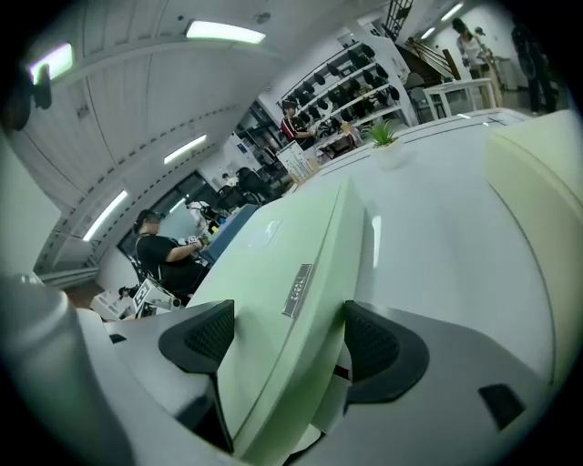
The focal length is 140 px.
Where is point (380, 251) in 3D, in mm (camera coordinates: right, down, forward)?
(102, 20, 137)

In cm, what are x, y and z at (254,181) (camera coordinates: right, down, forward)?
(-54.6, -83.3, 206.6)

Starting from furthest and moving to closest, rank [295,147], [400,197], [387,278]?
[295,147]
[400,197]
[387,278]

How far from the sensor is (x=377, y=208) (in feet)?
0.590

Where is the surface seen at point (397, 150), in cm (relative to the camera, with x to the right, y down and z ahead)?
(18.8, -14.5, 18.1)

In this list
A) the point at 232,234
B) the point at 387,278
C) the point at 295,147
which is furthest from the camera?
the point at 232,234

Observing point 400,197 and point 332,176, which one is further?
point 332,176

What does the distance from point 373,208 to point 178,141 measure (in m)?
3.930

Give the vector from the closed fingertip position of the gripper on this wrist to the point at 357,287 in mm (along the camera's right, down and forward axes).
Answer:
(77, 2, 22)

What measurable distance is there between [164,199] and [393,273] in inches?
212.54

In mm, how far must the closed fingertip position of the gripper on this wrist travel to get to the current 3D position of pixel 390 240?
133

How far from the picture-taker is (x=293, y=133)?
2.074 metres

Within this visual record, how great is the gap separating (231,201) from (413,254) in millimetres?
2539

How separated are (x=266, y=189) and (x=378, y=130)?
83.90 inches

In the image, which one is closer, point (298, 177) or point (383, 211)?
point (383, 211)

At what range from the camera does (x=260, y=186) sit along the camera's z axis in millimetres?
2120

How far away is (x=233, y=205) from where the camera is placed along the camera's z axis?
2341 mm

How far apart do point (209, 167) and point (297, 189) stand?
502.1 centimetres

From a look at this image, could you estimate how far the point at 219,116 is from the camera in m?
2.665

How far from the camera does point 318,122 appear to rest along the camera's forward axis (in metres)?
2.246

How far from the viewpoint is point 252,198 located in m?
2.536

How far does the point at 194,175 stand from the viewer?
3.970m

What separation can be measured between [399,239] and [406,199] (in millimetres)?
69

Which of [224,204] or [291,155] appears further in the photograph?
[224,204]

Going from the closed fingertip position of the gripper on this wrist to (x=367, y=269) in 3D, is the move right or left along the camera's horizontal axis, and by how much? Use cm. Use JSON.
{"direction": "right", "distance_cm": 9.1}

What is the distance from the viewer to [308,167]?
47.1 cm
